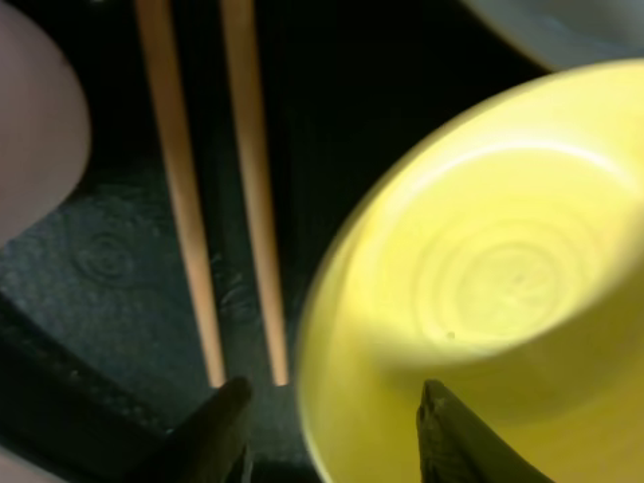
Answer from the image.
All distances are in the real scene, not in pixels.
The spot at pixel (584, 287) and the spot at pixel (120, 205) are 14.0cm apart.
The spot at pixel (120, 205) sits 12.6cm from the camera.
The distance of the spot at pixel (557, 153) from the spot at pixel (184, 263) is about 11.0cm.
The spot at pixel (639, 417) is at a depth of 12.3cm.
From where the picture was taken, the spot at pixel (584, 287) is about 13.0cm away.
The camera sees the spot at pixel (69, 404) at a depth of 14.5cm.
